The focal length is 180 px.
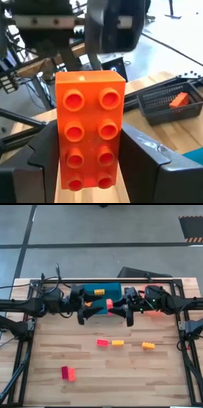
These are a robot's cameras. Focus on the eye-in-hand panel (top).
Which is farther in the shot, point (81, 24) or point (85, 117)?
point (81, 24)

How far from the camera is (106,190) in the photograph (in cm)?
42.1

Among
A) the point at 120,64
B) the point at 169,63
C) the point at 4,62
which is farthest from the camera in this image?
the point at 169,63

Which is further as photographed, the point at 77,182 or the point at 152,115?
the point at 152,115

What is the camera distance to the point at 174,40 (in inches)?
136.22

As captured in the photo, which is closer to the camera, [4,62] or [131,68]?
[4,62]

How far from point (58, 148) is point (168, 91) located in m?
0.574

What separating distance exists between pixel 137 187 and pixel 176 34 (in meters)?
4.020

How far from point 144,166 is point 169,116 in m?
0.483

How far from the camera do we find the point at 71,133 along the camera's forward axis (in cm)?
8.9

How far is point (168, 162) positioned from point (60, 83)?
0.169ft

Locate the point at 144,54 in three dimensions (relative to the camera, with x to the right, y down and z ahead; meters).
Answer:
(0.733, -0.821, 3.397)

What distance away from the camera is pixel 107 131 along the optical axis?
0.302ft

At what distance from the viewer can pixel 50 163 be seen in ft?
0.233

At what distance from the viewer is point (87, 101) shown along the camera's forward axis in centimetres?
8.6

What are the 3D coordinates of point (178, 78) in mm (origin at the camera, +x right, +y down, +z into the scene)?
(262, -79, 682)

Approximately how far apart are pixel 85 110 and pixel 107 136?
17 millimetres

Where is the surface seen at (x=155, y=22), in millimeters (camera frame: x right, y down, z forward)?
(1239, -1853, 4575)

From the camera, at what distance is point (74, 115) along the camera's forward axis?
8.7 cm

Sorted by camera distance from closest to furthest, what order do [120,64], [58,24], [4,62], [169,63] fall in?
1. [58,24]
2. [4,62]
3. [120,64]
4. [169,63]

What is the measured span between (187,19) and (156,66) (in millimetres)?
1899

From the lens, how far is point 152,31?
4281 millimetres

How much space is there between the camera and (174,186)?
56 millimetres
